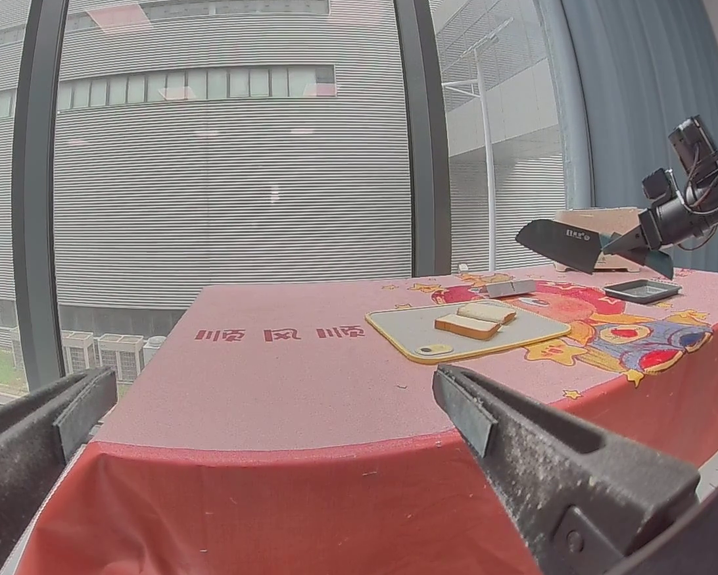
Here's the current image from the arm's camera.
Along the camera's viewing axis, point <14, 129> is 68 centimetres out.
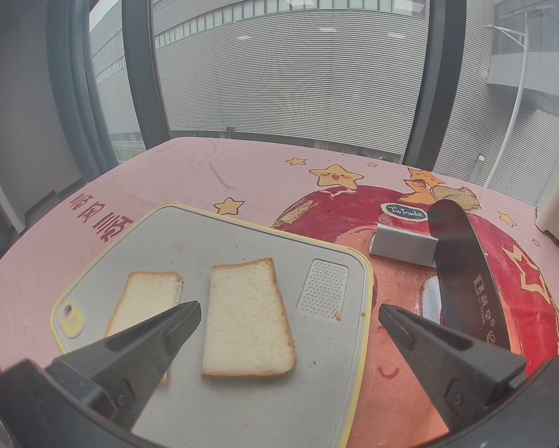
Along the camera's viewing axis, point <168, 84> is 84 centimetres out.
